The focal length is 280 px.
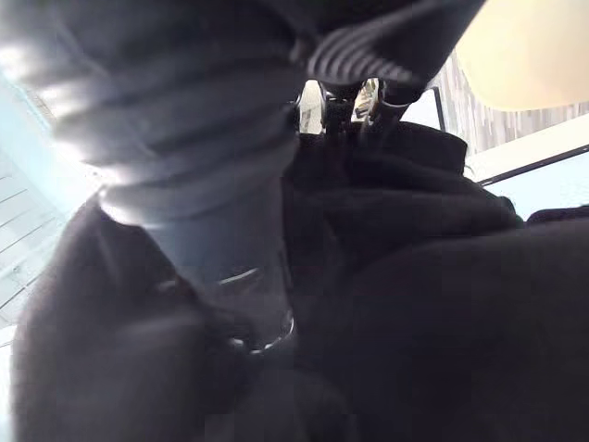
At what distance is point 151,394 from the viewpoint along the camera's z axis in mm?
65

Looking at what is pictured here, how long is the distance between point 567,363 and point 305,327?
0.256 ft

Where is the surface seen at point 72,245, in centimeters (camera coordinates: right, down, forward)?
(-6.1, 0.7, 7.5)

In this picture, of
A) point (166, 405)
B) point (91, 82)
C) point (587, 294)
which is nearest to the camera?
point (91, 82)

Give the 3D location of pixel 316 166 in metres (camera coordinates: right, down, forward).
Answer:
(0.010, -0.026, 0.134)

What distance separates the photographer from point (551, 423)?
7.4 cm

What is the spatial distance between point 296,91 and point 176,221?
0.038m

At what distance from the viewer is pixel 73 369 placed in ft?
0.208

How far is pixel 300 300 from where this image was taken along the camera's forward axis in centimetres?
9.5

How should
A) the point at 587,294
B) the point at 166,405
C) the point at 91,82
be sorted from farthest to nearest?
the point at 587,294, the point at 166,405, the point at 91,82

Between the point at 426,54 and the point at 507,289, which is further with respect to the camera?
the point at 507,289

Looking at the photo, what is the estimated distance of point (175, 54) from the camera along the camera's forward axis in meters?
0.046

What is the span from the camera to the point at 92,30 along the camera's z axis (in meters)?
0.039

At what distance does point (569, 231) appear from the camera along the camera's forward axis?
107mm

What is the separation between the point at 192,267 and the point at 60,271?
3.7 cm

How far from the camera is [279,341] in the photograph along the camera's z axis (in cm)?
8.9

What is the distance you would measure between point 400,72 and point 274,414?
0.096 m

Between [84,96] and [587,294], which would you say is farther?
[587,294]

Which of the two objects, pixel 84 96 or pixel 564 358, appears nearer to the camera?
pixel 84 96

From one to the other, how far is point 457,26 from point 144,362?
0.109 metres

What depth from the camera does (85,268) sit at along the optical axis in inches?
2.90

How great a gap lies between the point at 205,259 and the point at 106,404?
40 mm

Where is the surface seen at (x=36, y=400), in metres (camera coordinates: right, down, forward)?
(-0.058, 0.040, 0.058)
